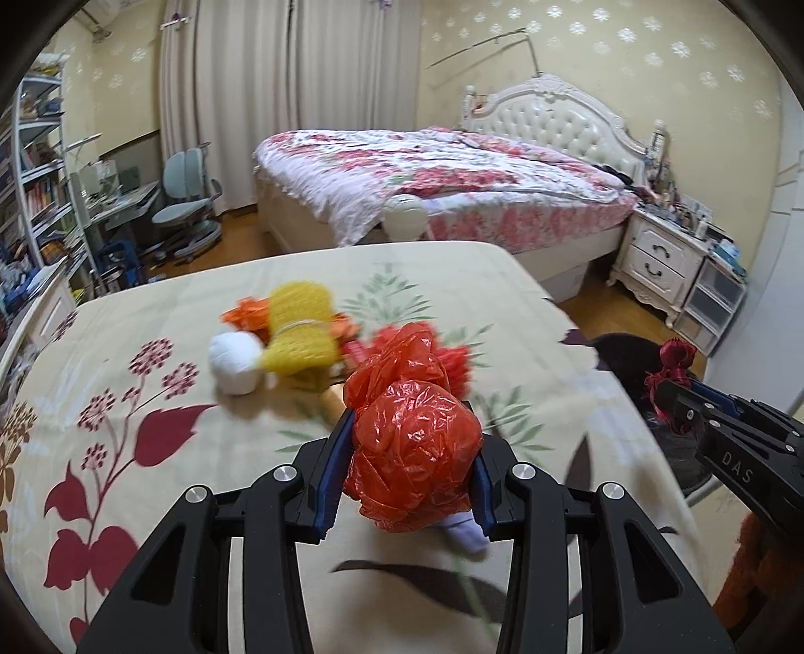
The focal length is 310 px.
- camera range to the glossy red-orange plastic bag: 83 mm
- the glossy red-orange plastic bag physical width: 39 mm
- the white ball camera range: 195 mm
